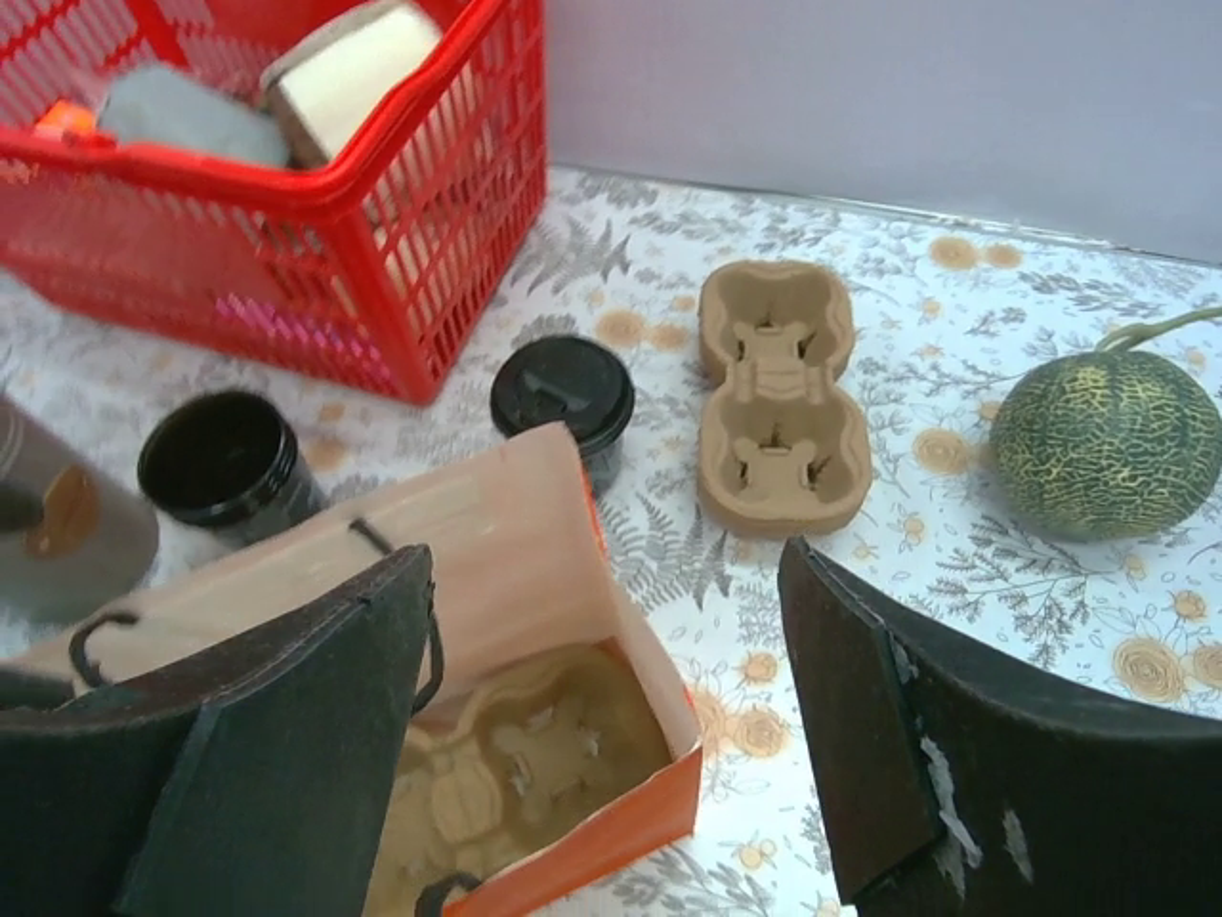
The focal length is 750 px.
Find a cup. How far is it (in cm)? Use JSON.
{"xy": [222, 467], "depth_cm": 49.7}
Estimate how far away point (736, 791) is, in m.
0.430
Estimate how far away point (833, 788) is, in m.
0.114
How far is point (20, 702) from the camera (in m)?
0.182
